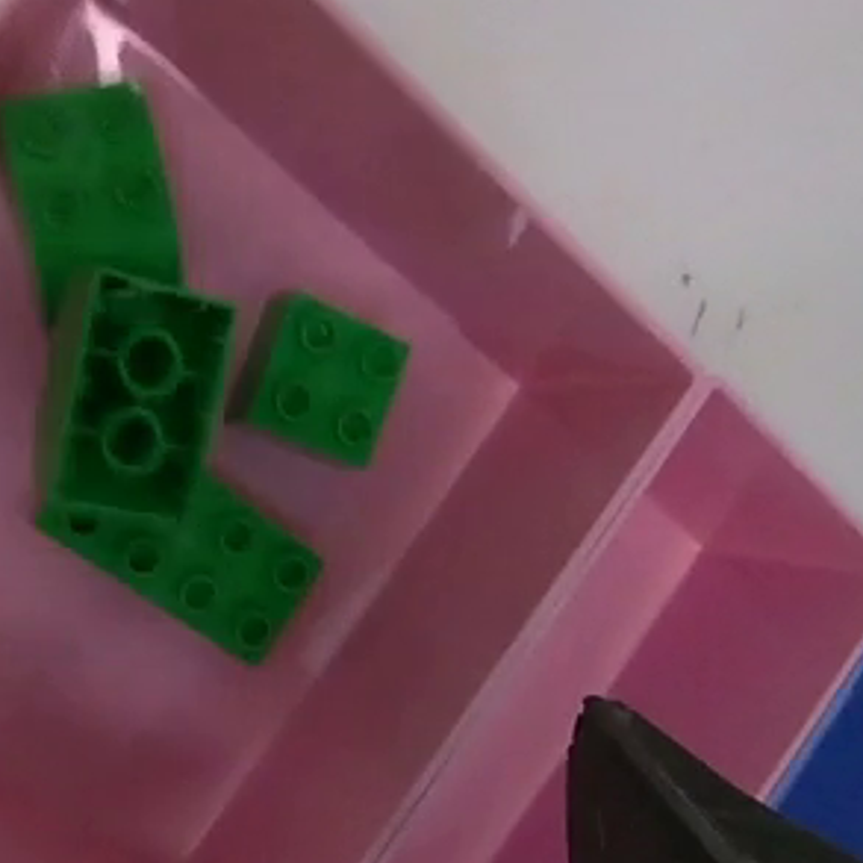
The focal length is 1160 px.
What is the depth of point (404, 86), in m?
0.229
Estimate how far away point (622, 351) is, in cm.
26.0
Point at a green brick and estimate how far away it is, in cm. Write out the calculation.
Position in the image: (83, 160)
Opposite edges: (18, 212), (166, 173)
Apparent size = √((166 - 18)² + (212 - 173)²) = 153 px
True size ≈ 3.3 cm
Depth = focal length × true size / apparent size = 1160 × 3.3 / 153 = 25.0 cm
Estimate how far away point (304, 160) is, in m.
0.269
